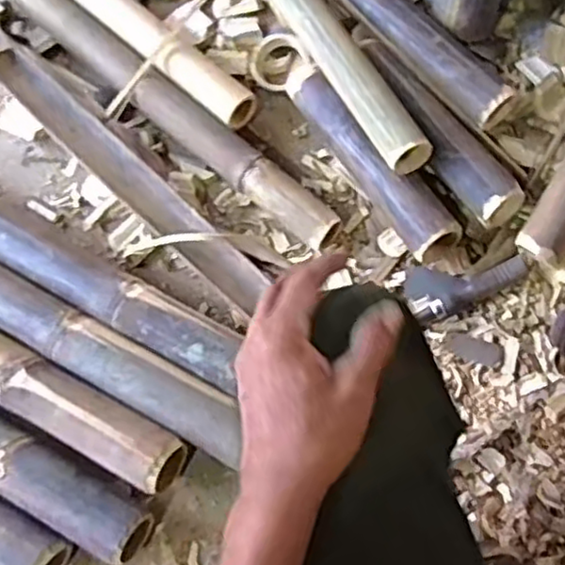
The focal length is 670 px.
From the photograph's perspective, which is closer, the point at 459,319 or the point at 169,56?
the point at 459,319

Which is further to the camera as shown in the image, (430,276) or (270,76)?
(270,76)

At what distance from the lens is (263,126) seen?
2.672 ft

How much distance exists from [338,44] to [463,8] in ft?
0.496

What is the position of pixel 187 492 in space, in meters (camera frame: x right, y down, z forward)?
(-0.085, 0.207, 0.731)

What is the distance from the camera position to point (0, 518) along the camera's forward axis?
714mm

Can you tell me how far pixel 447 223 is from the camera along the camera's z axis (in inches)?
26.36

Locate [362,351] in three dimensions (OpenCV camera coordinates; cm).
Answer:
(5.1, 4.1, 41.3)

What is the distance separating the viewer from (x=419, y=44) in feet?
2.356

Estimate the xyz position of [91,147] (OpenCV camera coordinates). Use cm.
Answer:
(-19.8, -15.2, 78.6)

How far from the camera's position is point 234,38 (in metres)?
0.841

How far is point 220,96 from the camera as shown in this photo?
0.786m

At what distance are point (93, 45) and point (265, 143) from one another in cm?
22.7

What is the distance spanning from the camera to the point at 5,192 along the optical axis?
86.0 cm

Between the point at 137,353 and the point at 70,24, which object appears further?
the point at 70,24

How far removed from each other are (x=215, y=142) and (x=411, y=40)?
24.7cm

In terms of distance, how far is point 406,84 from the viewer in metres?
0.716

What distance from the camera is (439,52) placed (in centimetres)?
70.7

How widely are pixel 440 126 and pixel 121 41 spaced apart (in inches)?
15.77

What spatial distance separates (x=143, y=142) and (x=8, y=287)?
208 mm

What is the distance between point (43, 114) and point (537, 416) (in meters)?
0.625
